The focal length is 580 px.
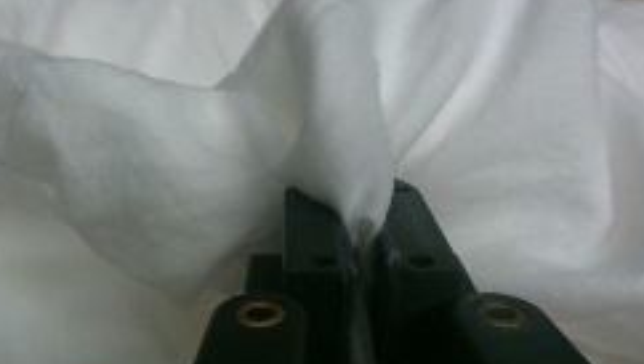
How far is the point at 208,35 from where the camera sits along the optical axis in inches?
9.51

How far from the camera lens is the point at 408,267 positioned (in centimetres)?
8.2

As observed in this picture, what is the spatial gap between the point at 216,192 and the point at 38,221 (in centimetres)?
8.8

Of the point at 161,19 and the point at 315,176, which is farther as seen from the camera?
the point at 161,19

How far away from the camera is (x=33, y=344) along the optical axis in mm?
168

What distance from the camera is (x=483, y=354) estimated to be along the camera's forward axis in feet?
0.22

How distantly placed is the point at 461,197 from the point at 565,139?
0.03 meters

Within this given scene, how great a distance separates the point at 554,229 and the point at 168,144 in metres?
0.09

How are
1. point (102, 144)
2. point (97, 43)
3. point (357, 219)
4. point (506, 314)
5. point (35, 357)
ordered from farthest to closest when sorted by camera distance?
point (97, 43), point (35, 357), point (102, 144), point (357, 219), point (506, 314)

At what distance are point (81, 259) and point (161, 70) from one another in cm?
8.5

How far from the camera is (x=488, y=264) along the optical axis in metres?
0.13

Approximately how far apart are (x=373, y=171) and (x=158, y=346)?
10.8 centimetres

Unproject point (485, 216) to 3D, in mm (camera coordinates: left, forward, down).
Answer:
(-39, 139, 8)

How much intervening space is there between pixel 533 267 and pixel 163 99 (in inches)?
3.74

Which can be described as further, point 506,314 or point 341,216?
point 341,216

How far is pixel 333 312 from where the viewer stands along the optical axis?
81 mm

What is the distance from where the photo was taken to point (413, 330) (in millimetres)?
80

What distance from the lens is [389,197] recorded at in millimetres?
103

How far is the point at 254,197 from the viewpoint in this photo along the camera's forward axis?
0.424ft

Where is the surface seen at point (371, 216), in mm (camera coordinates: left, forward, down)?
(-8, 99, 6)

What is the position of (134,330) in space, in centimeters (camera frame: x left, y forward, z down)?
(5.9, 17.6, 4.7)

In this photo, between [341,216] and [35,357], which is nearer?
[341,216]

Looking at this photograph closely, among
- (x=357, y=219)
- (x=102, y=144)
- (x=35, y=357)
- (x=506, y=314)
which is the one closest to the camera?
(x=506, y=314)
